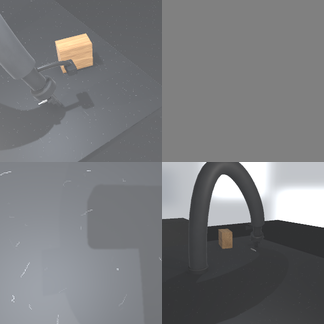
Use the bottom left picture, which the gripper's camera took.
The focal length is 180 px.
what depth is the surface at x=74, y=251 at approximately 0.110 m
Please report the distance between the lens and the surface at x=0, y=165. approximately 0.116 m
i need the depth for the surface at x=121, y=317 approximately 0.104 m
Give me the depth of the surface at x=151, y=216. approximately 0.110 m
From this vantage point, how far off is the surface at x=76, y=173? approximately 0.114 m
